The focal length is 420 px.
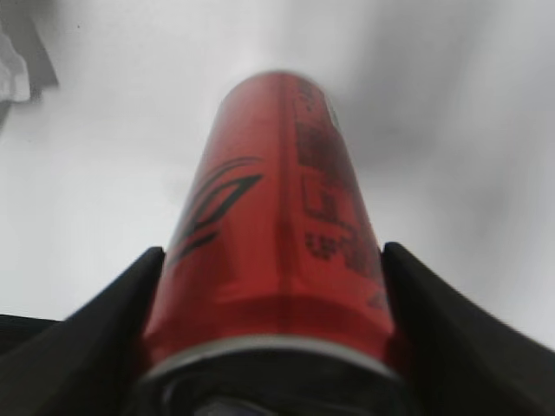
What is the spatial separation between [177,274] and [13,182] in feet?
0.52

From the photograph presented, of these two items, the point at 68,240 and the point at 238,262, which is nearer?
the point at 238,262

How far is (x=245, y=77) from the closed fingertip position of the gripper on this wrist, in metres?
0.09

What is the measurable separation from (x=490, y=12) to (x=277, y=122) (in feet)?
0.32

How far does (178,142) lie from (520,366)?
6.14 inches

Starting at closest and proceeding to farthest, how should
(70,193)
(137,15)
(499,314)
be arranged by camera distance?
1. (137,15)
2. (70,193)
3. (499,314)

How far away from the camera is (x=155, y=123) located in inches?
7.24

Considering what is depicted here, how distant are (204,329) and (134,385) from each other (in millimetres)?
19

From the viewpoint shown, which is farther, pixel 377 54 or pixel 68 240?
pixel 68 240

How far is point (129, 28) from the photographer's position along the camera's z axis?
0.530 feet

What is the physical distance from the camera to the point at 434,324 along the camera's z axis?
82 millimetres

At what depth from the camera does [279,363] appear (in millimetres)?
68

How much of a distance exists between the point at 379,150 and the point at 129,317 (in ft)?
0.44

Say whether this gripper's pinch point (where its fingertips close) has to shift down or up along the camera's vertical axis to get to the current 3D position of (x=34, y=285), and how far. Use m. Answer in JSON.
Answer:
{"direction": "down", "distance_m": 0.027}

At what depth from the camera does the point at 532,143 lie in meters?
0.19

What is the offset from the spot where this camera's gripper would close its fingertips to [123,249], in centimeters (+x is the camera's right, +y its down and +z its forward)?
(-8.1, 0.5, 10.4)

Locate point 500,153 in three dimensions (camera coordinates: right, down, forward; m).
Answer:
(0.099, -0.017, 0.191)

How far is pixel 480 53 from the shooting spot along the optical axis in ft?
0.54

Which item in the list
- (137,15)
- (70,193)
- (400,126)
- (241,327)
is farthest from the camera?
(70,193)

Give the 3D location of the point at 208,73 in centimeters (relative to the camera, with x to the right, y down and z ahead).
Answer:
(-2.8, -4.8, 17.1)

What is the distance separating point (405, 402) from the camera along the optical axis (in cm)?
7.7

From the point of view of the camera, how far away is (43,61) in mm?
169

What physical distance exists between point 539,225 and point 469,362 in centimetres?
17.7

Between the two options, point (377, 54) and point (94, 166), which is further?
point (94, 166)

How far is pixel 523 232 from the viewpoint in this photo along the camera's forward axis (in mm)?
217

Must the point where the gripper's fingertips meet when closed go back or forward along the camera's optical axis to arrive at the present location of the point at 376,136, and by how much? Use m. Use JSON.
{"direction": "forward", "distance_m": 0.065}

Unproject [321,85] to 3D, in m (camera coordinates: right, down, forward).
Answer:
(0.017, -0.044, 0.174)
